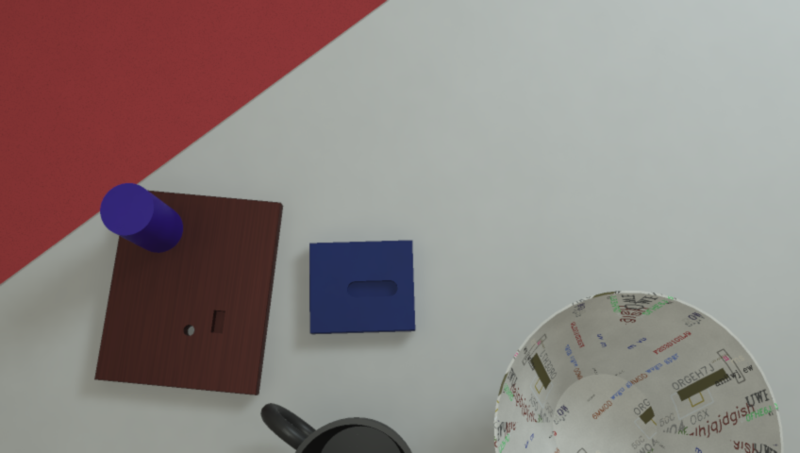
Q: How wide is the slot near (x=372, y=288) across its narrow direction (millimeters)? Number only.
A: 11
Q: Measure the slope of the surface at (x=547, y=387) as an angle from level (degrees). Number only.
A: 54
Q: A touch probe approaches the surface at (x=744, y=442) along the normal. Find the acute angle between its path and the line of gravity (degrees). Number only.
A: 59
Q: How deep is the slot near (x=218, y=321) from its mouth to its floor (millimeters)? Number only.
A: 8
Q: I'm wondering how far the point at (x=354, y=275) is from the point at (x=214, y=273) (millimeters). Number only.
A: 93
